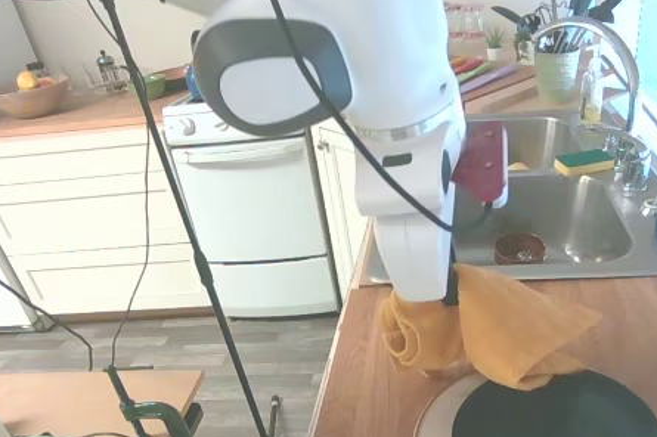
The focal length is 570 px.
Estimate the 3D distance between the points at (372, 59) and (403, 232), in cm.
11.7
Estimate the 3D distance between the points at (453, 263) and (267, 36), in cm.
26.5
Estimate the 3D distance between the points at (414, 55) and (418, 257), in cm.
13.7
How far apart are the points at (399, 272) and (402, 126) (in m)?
0.106
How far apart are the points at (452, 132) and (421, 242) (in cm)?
8.4
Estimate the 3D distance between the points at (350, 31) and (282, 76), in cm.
5.2
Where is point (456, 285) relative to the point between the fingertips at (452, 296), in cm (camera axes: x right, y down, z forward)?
0.1, -1.1, -2.9
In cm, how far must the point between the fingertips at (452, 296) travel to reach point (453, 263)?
5.0
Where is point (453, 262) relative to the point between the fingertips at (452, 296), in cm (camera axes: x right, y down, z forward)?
-0.3, -3.3, -3.8
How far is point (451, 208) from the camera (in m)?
0.502
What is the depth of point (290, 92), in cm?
37.7
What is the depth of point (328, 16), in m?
0.359
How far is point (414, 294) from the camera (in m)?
0.438
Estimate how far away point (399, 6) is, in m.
0.353
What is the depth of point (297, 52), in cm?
35.8
